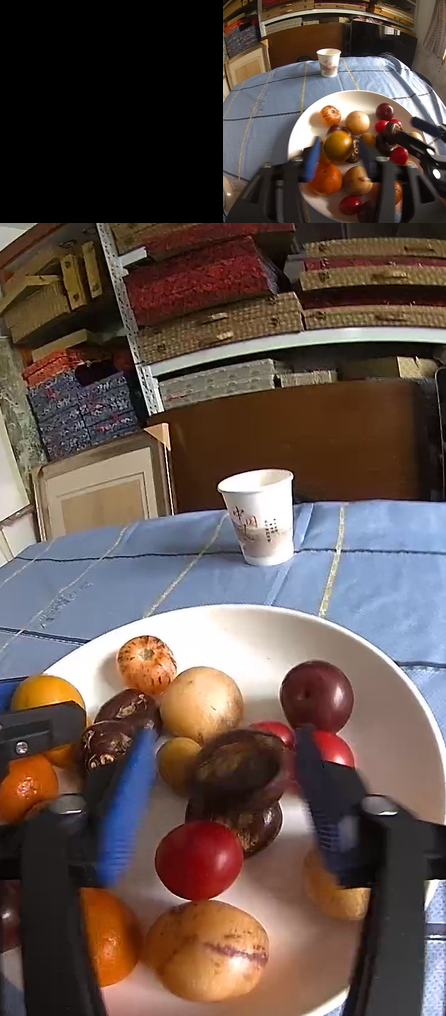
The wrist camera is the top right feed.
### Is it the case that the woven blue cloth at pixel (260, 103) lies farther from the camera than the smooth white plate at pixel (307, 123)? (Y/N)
Y

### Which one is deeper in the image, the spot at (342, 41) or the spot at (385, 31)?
The spot at (385, 31)

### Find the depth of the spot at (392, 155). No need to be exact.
13 centimeters

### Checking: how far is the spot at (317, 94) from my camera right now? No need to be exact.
28 centimeters

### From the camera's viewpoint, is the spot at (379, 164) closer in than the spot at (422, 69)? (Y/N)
Y

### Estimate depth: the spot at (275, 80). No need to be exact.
33 centimeters

